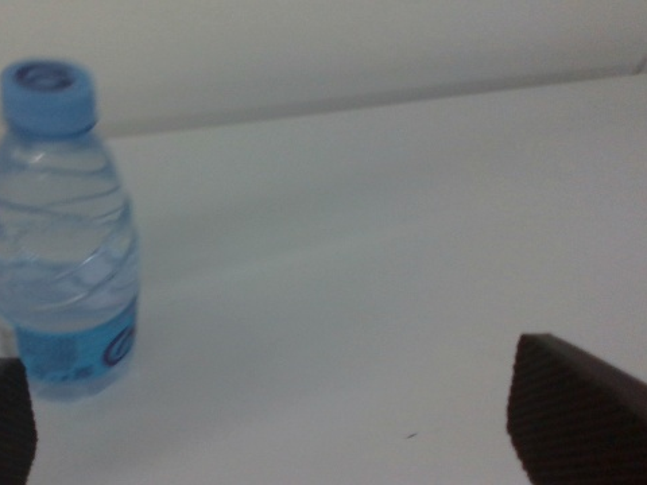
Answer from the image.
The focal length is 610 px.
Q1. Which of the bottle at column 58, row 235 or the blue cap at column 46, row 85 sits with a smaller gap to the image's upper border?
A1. the blue cap

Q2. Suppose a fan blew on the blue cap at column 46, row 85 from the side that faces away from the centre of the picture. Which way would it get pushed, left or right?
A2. right

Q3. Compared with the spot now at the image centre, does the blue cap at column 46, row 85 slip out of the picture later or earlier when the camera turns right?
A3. earlier

